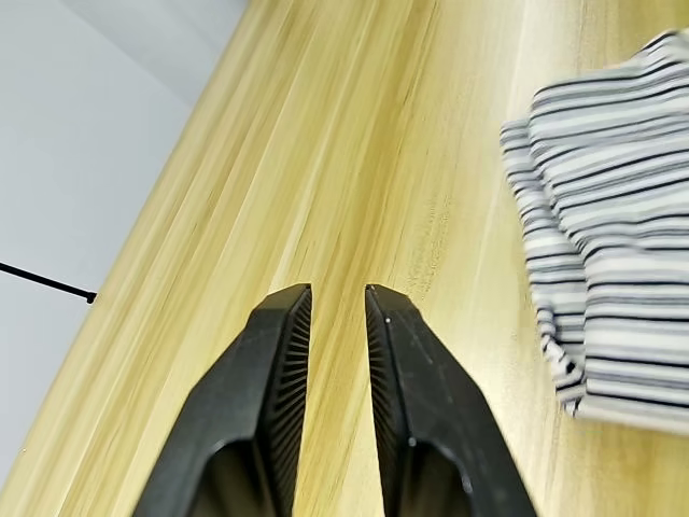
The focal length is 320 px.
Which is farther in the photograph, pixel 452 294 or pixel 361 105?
pixel 361 105

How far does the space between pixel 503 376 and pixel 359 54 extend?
428 mm

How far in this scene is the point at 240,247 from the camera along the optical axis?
1.335 ft

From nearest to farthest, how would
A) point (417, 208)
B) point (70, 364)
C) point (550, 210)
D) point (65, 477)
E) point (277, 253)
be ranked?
point (550, 210) < point (417, 208) < point (277, 253) < point (65, 477) < point (70, 364)

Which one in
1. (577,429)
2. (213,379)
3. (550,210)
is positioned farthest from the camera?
(550,210)

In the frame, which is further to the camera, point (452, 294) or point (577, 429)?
point (452, 294)

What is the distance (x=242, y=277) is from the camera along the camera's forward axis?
377mm

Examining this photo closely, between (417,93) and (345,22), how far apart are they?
269 mm

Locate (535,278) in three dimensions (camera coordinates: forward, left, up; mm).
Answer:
(195, -112, -1)

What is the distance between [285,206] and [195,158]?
1.202 ft

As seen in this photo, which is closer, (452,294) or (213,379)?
(213,379)

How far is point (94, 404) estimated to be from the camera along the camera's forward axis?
468 millimetres

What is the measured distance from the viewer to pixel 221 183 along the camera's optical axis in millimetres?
518

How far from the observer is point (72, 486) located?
1.366 feet

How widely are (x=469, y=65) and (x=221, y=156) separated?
425mm

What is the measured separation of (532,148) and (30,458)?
827mm

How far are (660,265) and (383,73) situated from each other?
0.332 meters

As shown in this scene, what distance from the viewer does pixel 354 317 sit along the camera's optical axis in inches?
10.31

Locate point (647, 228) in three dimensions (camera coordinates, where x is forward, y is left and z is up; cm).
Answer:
(17.2, -15.9, 2.6)

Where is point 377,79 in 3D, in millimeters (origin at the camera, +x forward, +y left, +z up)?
(379, -33, 230)

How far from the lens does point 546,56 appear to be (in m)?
0.253

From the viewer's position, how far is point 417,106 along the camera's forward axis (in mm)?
318

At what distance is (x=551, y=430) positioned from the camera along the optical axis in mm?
164
